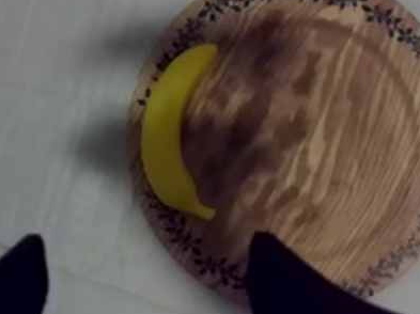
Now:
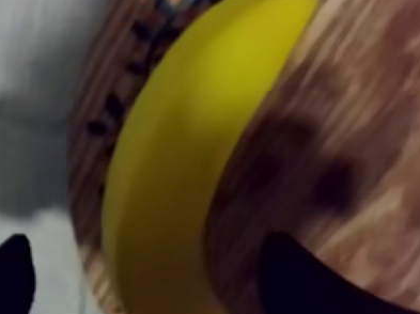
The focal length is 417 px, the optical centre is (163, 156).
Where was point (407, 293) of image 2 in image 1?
[292, 188]
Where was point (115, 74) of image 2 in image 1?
[150, 81]
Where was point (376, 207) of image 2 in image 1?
[262, 137]
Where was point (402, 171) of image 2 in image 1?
[271, 120]
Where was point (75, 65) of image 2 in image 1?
[134, 81]
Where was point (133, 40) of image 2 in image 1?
[157, 68]
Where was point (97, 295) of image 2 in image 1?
[135, 186]
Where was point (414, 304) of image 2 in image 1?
[299, 198]
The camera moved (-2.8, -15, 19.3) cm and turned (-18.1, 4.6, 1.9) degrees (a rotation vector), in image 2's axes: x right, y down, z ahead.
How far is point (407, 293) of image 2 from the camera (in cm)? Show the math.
Match in image 1: (292, 188)
Lens distortion: too large to triangulate
Estimated depth ≈ 15.9 cm
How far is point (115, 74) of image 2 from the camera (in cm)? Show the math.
Match in image 1: (150, 81)
Lens distortion: small
Corrected for the turn = (150, 81) rotated by (18.1, -4.6, -1.9) degrees = (107, -68)
Shift in y = -68 - 74 = -142 px
Pixels from centre = -68 - 156 = -224 px
Depth = (focal length · move down - pixels from centre · move ahead) / shift = (417 · (-15) - (-224) · 19.3) / (-142) = (-6255 - (-4323.2)) / (-142) = -1931.8 / (-142) = 13.6 cm
